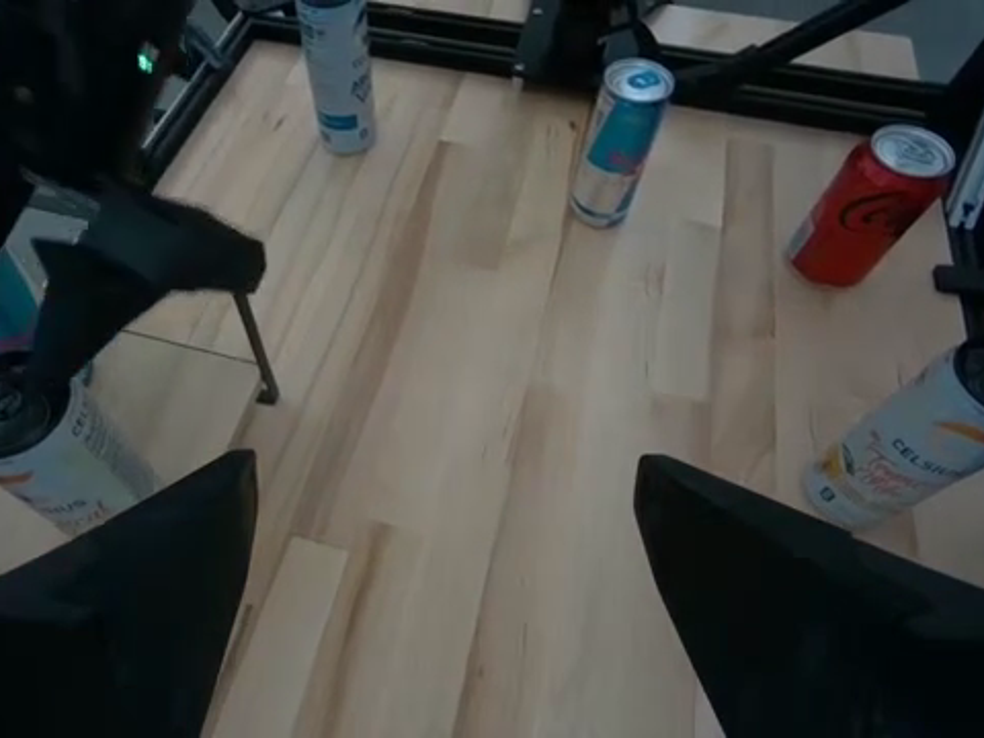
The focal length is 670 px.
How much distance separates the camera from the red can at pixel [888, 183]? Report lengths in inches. 18.8 inches
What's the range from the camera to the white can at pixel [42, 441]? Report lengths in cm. 27.8 centimeters
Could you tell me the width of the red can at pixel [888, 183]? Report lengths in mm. 68 millimeters
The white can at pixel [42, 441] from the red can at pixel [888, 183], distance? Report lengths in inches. 22.4 inches
